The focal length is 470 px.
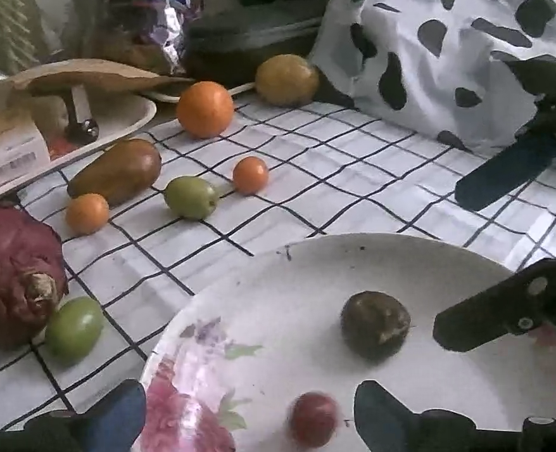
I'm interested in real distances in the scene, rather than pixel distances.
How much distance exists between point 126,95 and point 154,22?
0.088m

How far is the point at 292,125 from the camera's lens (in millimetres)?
440

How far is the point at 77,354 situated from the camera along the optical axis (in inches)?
8.58

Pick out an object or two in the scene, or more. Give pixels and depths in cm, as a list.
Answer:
- checked table (318, 177): 36.1 cm
- flowered plate (412, 264): 24.1 cm
- green fruit (74, 329): 21.9 cm
- cluttered tray (128, 125): 44.9 cm
- small orange fruit (87, 212): 30.9 cm
- small red fruit (313, 418): 17.5 cm

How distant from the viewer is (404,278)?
0.789ft

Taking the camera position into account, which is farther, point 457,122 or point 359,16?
point 359,16

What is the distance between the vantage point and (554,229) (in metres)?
0.301

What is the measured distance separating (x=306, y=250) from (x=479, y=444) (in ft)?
0.545

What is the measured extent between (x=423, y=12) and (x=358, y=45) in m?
0.093

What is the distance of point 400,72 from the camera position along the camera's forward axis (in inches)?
16.89

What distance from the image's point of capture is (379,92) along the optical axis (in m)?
0.445

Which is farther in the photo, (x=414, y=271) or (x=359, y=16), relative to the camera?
(x=359, y=16)

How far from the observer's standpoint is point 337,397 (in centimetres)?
19.8

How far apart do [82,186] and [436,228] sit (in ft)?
0.828

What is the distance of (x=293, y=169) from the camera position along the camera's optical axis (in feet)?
1.213

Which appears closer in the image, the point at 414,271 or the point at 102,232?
the point at 414,271

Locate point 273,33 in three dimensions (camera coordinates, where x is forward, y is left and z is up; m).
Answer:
(0.478, 0.002, 0.208)

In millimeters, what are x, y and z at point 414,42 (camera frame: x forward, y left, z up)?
(438, -138, 187)
